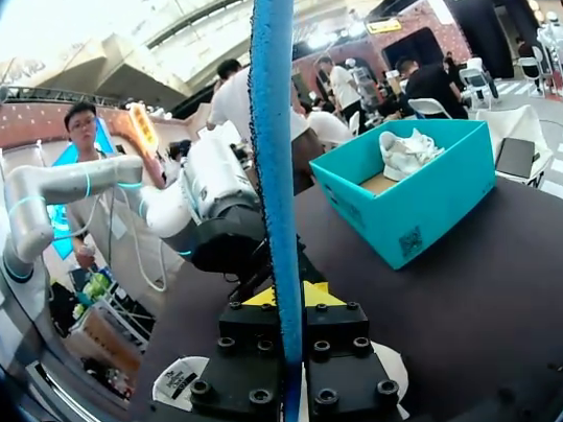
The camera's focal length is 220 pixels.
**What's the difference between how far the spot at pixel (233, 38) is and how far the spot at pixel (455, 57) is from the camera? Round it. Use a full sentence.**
Relative to the camera, the spot at pixel (233, 38) is deeper than the spot at pixel (455, 57) by 141 centimeters.

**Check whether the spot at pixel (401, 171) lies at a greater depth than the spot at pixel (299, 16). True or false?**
False.

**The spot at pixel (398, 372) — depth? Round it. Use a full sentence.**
The estimated depth of the spot at pixel (398, 372) from the camera is 12 centimeters.

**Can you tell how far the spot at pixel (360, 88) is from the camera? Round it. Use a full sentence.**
The spot at pixel (360, 88) appears at a camera distance of 396 centimeters.

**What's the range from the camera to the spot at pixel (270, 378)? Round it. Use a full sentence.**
From the lens, the spot at pixel (270, 378) is about 5 centimeters away.

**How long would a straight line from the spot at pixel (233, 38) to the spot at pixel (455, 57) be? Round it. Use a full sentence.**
In the real scene, the spot at pixel (233, 38) and the spot at pixel (455, 57) are separated by 589 centimeters, point to point.

